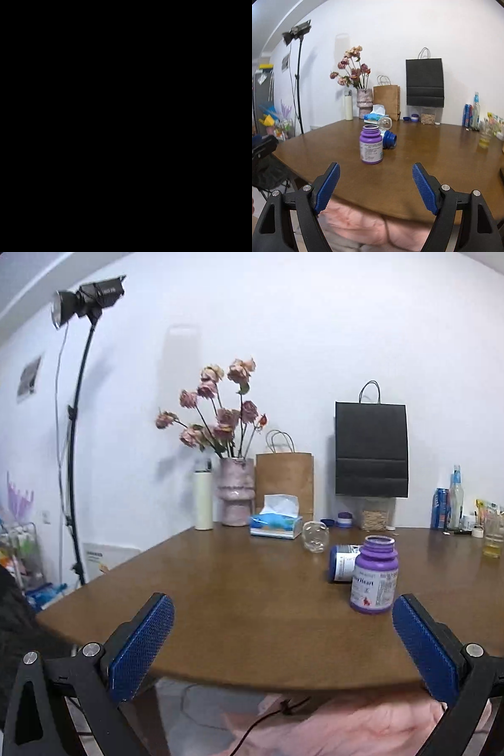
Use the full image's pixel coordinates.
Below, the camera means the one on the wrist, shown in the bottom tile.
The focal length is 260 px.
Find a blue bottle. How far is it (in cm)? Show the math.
Location: (343, 562)
Edge pixels: (342, 583), (345, 544)
Span in pixels = √((345 - 342)² + (583 - 544)²) = 39 px
Actual span ≈ 6.5 cm
Distance from the camera = focal length · actual span / span in pixels = 260 · 6.5 / 39 = 43.3 cm
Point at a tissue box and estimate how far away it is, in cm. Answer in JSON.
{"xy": [276, 525], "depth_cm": 73.0}
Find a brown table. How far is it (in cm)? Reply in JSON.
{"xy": [241, 614], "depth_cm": 33.0}
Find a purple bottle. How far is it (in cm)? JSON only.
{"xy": [374, 574], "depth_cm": 31.4}
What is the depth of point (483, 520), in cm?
84.0
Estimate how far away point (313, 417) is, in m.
0.91
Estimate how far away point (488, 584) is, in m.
0.38
